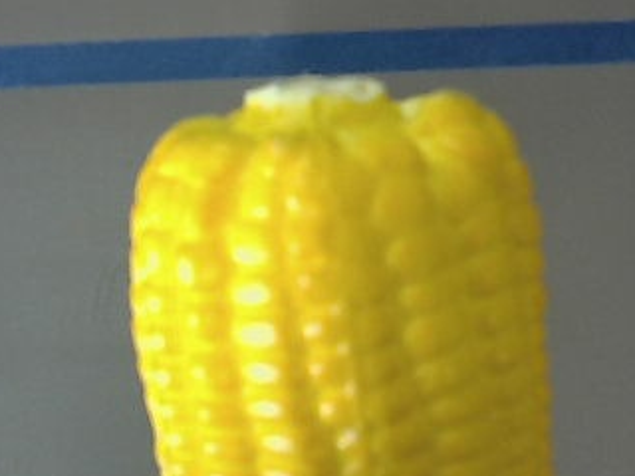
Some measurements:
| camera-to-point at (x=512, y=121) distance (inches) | 8.5 |
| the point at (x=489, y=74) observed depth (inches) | 8.5 |
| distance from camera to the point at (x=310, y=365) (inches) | 3.9 |
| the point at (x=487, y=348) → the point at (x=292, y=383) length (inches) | 0.9 |
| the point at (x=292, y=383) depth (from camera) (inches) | 3.9 |
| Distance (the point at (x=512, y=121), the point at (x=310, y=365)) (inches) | 5.3 |
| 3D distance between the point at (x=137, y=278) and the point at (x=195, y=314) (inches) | 0.4 |
